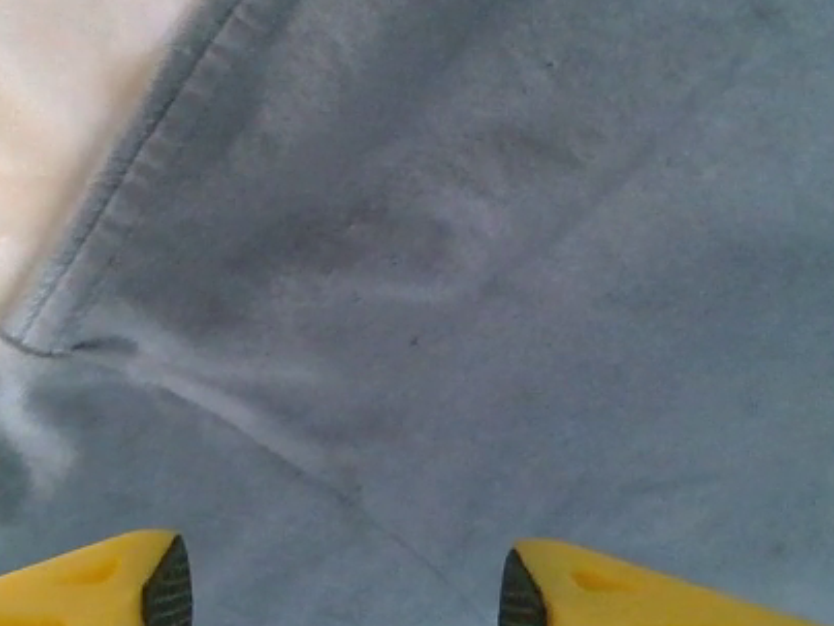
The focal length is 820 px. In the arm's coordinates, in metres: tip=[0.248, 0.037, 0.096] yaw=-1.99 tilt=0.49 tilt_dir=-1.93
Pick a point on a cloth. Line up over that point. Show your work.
Cloth: pixel (581, 191)
Where the gripper would land: (146, 295)
Error right in the picture ~ 0.105 m
Error up in the picture ~ 0.008 m
Picture right, in the arm's axes = (cos(yaw), sin(yaw)) = (cos(-1.99), sin(-1.99)) = (-0.407, -0.913)
Picture up, in the arm's axes = (-sin(yaw), cos(yaw)) = (0.913, -0.407)
Move = error right * picture right + error up * picture up = 0.105 * (-0.407, -0.913) + 0.008 * (0.913, -0.407) = (-0.035, -0.099) m
Goal = tip + move = (0.248, 0.037) + (-0.035, -0.099) = (0.213, -0.062) m
Distance to move = sqrt((-0.035)**2 + (-0.099)**2) = 0.105 m
Already lined up (within 0.02 m)? 0.105 >= 0.02, so no
